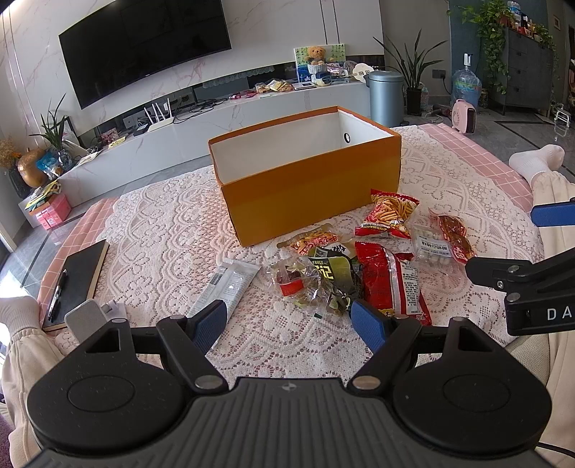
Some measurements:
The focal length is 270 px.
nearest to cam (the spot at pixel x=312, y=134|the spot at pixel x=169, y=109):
the spot at pixel x=312, y=134
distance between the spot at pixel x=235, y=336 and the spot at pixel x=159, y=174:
67 inches
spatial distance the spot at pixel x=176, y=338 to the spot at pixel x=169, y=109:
77 inches
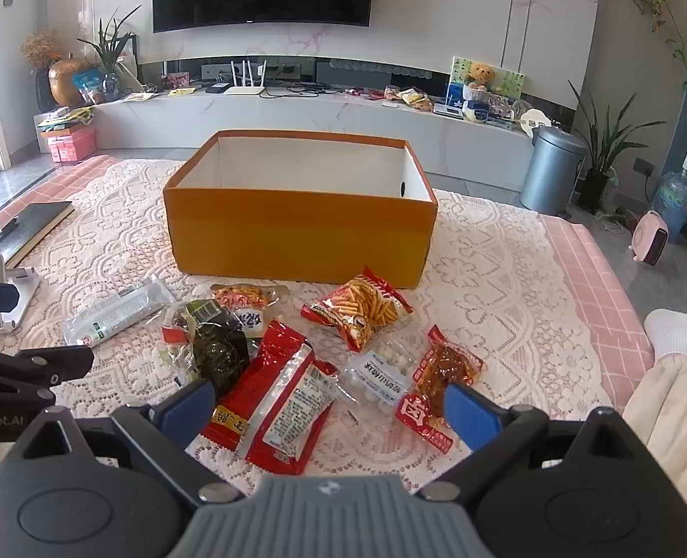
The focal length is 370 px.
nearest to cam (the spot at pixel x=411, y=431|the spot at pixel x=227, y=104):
the spot at pixel x=411, y=431
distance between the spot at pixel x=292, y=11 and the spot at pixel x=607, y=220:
76 inches
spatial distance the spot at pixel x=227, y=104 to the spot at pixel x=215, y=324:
67 inches
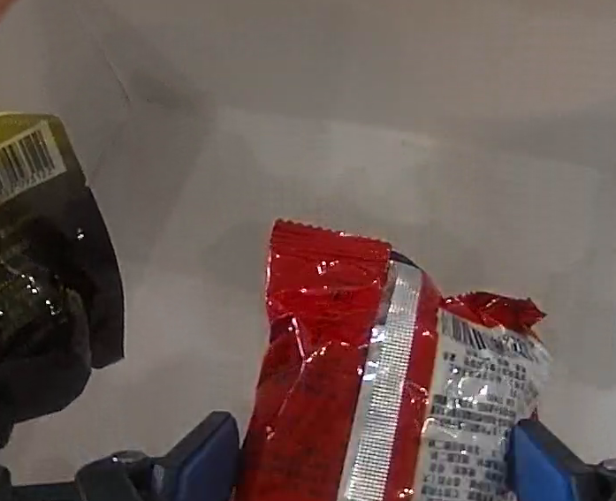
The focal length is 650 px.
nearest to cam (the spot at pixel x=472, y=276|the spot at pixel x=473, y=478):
the spot at pixel x=473, y=478
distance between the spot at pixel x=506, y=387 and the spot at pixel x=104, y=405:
7 inches
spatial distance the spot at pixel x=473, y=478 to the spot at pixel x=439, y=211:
6 inches
